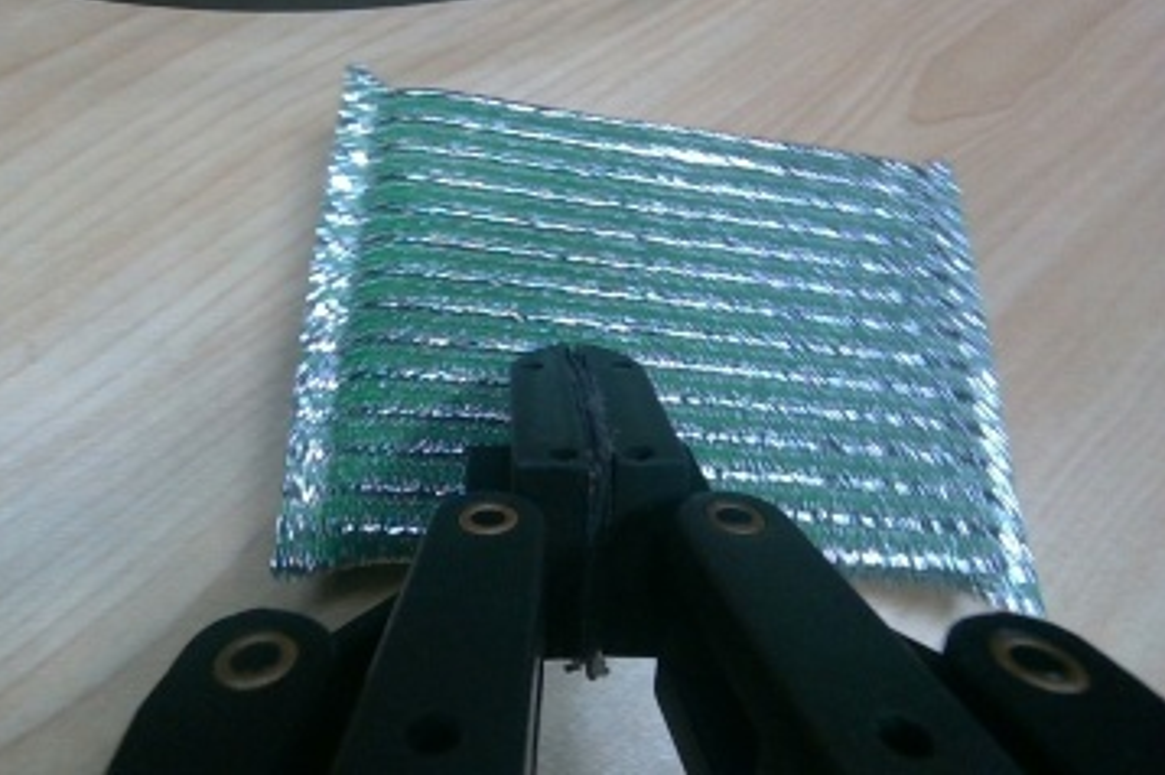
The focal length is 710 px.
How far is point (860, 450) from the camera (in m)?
0.135
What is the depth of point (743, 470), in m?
0.126
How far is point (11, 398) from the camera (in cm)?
11.7
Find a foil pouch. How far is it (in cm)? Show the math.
Pixel: (750, 262)
Edge pixels: (308, 321), (991, 354)
Apparent span = sqrt((991 - 308)^2 + (354 - 321)^2) = 684 px
Physical span: about 13.9 cm
Depth = focal length * physical span / apparent span = 710 * 13.9 / 684 = 14.4 cm
